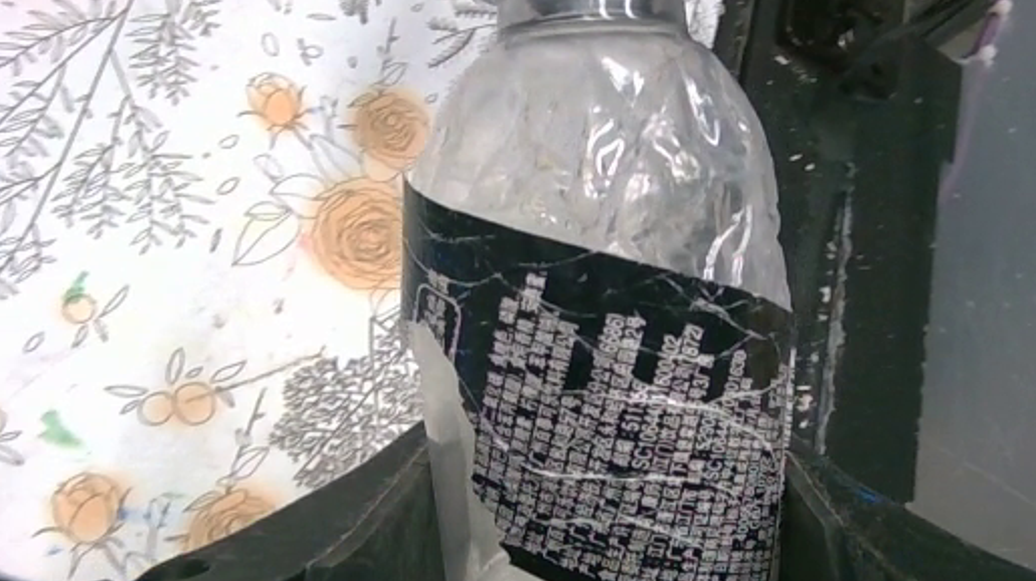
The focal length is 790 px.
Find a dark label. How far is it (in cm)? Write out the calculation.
Pixel: (626, 384)
Opposite edges: (535, 574), (632, 261)
Size in the image = sqrt((632 - 535)^2 + (574 - 261)^2) = 328 px
Physical size: about 3.9 cm
Distance from the camera = focal length * physical size / size in the image = 790 * 3.9 / 328 = 9.4 cm
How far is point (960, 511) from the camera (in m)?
0.36
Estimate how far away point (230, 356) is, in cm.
24.3
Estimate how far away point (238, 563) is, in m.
0.08
